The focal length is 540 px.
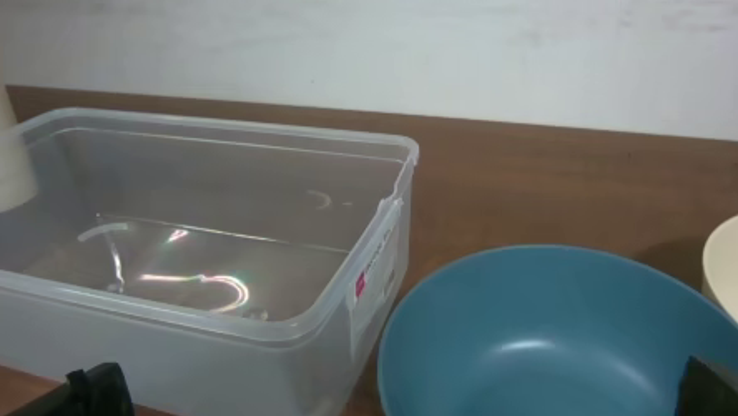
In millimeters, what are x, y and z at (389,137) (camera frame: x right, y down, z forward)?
(14, -47, 359)

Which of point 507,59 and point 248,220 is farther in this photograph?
point 507,59

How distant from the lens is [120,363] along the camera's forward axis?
28.3cm

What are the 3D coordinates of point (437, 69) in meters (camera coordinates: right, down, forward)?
(0.079, -0.159, 0.610)

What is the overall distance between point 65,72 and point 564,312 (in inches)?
31.30

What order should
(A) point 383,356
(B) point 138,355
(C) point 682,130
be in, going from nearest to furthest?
(A) point 383,356 → (B) point 138,355 → (C) point 682,130

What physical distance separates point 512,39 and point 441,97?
4.15 inches

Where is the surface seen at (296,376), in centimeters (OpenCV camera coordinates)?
(-3.2, 7.5, 24.4)

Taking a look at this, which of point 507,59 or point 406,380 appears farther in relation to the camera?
point 507,59

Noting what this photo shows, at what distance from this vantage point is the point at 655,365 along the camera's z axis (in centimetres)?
27.9

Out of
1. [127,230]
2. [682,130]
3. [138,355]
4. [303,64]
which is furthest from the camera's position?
[303,64]

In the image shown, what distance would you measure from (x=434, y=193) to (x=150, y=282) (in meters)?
0.248

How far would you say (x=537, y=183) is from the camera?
1.626 ft

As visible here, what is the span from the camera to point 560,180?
49.9 centimetres

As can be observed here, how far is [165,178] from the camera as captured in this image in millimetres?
446

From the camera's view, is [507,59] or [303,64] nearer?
[507,59]

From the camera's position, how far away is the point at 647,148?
0.538 m

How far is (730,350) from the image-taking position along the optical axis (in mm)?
238

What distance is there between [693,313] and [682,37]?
360 mm

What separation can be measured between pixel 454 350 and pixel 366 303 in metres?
0.055

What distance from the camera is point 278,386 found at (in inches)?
9.73

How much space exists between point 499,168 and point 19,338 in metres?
0.405

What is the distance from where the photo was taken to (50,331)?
287mm
